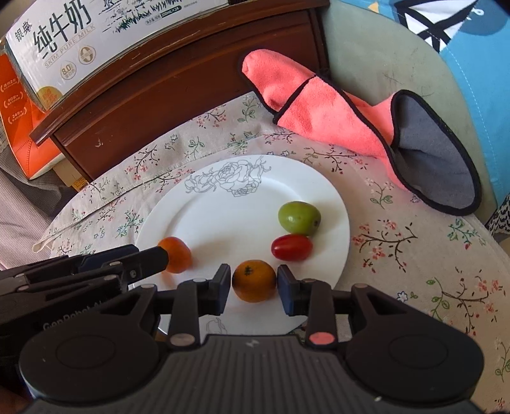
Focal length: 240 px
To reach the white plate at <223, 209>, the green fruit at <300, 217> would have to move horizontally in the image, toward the left.
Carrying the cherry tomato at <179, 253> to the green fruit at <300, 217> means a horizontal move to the right in the frame.
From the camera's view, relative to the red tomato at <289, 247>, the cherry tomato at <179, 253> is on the left.
